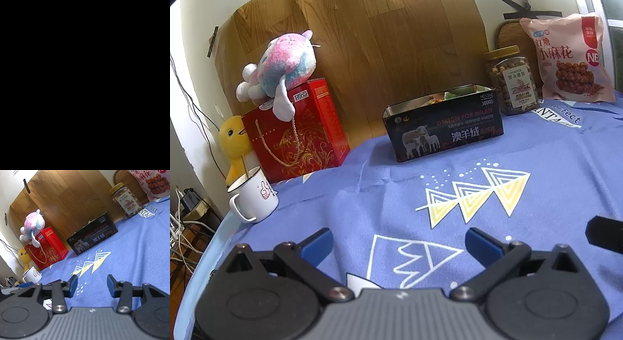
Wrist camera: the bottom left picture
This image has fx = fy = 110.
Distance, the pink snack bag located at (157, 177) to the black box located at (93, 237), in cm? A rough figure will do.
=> Approximately 35 cm.
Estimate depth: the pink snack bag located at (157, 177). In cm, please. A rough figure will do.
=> Approximately 26 cm.
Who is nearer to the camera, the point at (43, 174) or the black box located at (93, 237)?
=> The black box located at (93, 237).
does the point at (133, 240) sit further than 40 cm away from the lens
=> No.
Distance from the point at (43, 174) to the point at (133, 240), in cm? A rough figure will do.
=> Approximately 57 cm.
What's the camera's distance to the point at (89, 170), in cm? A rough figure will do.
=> Approximately 39 cm.
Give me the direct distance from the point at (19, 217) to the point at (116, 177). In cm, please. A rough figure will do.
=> Approximately 62 cm.
